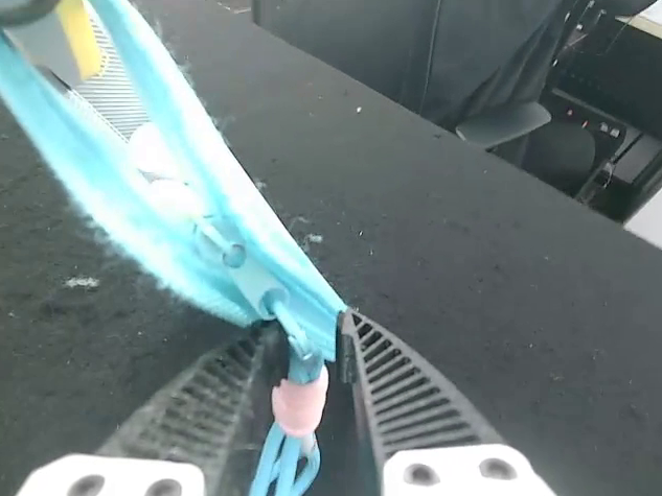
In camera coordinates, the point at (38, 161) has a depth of 317 mm.
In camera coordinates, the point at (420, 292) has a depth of 307 mm.
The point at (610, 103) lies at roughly 1319 mm from the camera.
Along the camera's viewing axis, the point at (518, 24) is 647 mm out.
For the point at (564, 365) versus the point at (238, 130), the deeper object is the point at (238, 130).
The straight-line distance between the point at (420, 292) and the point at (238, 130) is 201 mm.
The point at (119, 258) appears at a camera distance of 277 mm.
